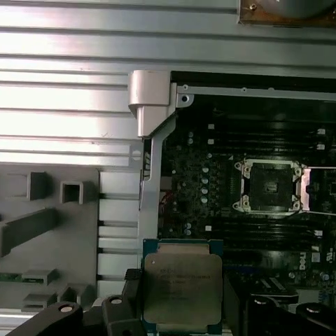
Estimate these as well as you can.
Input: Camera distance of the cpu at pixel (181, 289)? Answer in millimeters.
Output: About 149 mm.
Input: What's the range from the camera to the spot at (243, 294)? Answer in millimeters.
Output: About 121 mm.
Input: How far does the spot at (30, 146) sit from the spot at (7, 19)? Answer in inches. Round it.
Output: About 8 in.
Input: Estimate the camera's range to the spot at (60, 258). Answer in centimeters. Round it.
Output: About 40 cm.
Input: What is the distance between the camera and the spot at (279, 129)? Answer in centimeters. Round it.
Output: About 38 cm.
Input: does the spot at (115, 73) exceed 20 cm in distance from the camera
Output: Yes.
